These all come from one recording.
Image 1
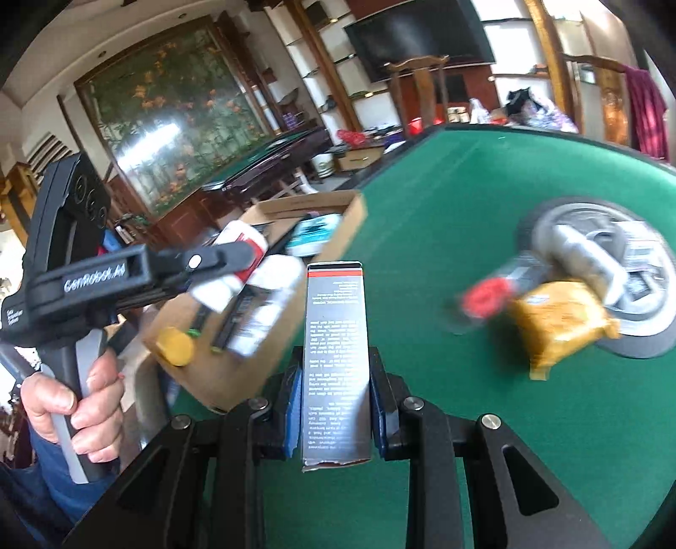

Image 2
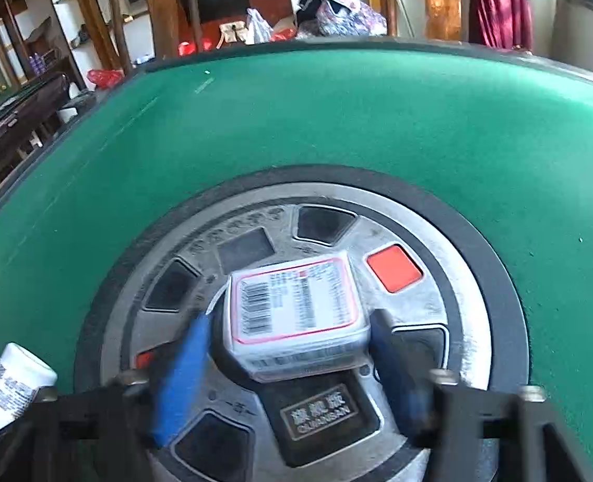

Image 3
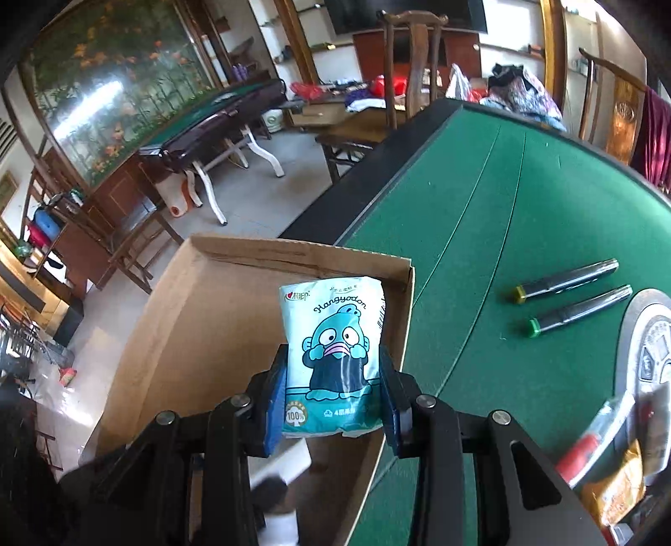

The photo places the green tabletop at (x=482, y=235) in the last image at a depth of 0.22m.
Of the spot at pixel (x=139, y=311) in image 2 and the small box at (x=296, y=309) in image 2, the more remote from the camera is the spot at pixel (x=139, y=311) in image 2.
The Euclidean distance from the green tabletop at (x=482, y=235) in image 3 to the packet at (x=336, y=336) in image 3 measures 0.20m.
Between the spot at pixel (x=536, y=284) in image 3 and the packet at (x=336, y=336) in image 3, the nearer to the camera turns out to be the packet at (x=336, y=336) in image 3.
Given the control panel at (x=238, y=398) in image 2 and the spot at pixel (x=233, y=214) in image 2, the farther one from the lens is the spot at pixel (x=233, y=214) in image 2.
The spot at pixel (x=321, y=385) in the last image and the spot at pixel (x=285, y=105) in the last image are 1.78m apart.
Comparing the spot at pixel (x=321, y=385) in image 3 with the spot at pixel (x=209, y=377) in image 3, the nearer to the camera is the spot at pixel (x=321, y=385) in image 3.
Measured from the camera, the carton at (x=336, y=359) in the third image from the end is 0.10m away.
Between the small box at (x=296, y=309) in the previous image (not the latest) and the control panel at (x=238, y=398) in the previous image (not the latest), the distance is 0.05m.
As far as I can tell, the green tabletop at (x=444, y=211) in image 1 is 0.30m from the camera.
